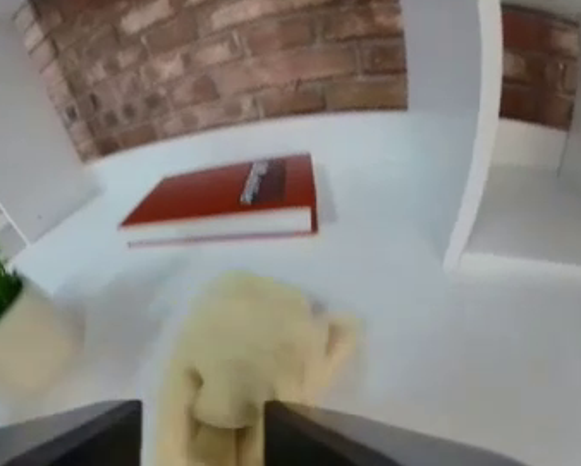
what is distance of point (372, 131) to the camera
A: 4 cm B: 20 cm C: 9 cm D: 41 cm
D
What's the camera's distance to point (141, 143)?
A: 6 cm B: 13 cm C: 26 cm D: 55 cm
D
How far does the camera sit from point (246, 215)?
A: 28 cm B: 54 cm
A
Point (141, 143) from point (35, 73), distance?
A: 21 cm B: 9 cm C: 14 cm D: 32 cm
D
